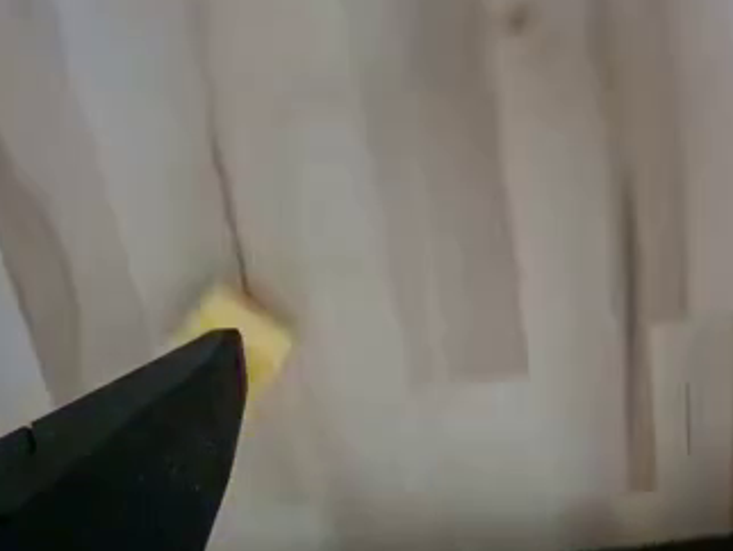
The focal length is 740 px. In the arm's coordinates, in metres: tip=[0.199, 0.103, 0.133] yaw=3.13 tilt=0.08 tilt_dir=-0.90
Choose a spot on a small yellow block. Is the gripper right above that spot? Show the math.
Small yellow block: pixel (224, 310)
Spot straight below the gripper: (506, 169)
Gap right in the picture ≈ -0.097 m
Gap up in the picture ≈ -0.049 m
Picture right, in the arm's axes = (cos(yaw), sin(yaw)) = (cos(3.13), sin(3.13)) = (-1.000, 0.012)
Picture up, in the arm's axes = (-sin(yaw), cos(yaw)) = (-0.012, -1.000)
Move = gap right × picture right + gap up × picture up = -0.097 × (-1.000, 0.012) + (-0.049) × (-0.012, -1.000) = (0.098, 0.048) m
Goal = tip + move = (0.199, 0.103) + (0.098, 0.048) = (0.297, 0.151) m
Length of the move = √(0.098² + 0.048²) = 0.109 m
Lined up (within 0.02 m)? 0.109 ≥ 0.02, so no
